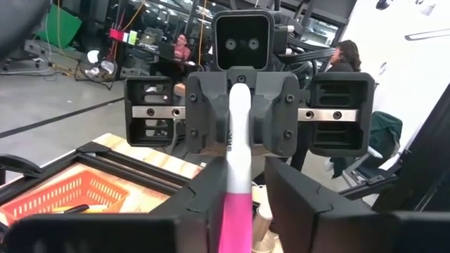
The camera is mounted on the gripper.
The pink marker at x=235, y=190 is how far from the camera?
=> Estimated at 0.101 meters.
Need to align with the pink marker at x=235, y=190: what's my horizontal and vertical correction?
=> Jog 0.006 meters to the left and 0.005 meters down.
